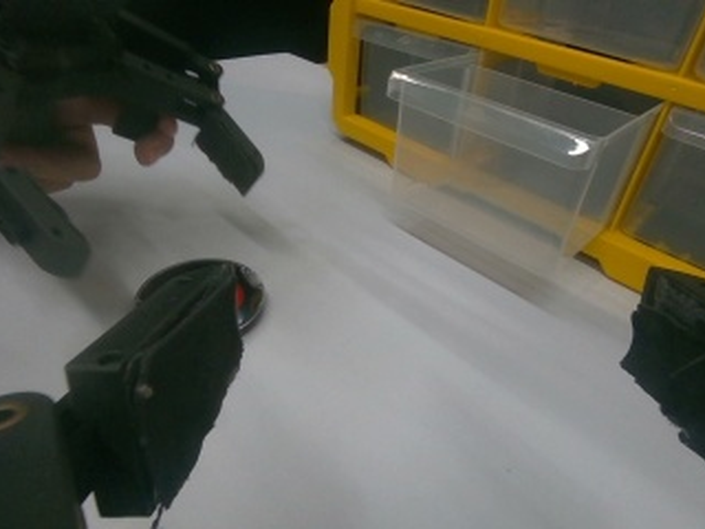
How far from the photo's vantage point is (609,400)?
0.214m

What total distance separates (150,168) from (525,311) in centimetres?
28.7

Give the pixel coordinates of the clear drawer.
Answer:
(516,166)

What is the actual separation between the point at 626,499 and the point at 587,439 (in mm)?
26

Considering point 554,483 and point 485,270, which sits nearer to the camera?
point 554,483

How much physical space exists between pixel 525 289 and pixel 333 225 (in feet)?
0.424

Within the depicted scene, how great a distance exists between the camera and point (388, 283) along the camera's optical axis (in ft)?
0.904

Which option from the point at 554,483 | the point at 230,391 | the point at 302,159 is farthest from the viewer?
the point at 302,159

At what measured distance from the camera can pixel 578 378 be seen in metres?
0.224

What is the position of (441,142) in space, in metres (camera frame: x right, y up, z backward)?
(0.049, 0.066, -0.257)

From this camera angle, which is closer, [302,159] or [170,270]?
[170,270]

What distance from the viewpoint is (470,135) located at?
0.241 m

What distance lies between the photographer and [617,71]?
25.3 centimetres

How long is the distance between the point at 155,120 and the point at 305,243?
0.351ft

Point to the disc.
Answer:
[245, 296]

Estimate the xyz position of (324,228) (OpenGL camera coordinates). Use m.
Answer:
(-0.017, 0.024, -0.319)

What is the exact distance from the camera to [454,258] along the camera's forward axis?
0.978 ft

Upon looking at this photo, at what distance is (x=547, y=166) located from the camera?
21.9cm

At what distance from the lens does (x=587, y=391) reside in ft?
0.712
